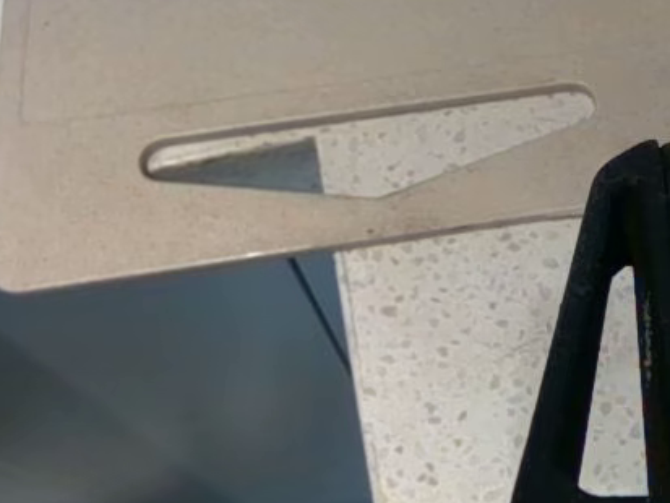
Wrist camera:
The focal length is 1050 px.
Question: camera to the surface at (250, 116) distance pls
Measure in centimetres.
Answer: 34.3cm

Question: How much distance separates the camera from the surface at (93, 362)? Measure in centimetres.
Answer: 48.2cm

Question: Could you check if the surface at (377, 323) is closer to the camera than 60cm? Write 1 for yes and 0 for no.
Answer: 1

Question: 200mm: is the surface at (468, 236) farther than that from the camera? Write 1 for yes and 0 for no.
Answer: 1

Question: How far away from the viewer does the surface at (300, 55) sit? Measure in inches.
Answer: 13.8in

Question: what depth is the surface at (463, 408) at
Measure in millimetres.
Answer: 289mm

